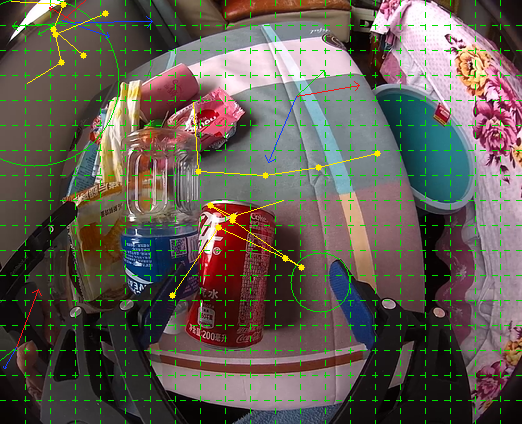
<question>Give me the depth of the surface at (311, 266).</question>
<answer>15.2 cm</answer>
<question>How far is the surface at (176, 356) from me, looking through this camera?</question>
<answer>14.8 cm</answer>
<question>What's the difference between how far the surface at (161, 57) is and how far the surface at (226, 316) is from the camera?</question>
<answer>22.3 cm</answer>
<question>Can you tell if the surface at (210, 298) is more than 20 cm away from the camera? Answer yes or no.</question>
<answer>no</answer>
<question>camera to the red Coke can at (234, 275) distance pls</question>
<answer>11.2 cm</answer>
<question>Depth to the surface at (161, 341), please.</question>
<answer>15.6 cm</answer>
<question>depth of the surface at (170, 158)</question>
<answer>12.8 cm</answer>
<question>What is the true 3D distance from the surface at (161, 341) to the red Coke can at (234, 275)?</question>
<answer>13.7 cm</answer>
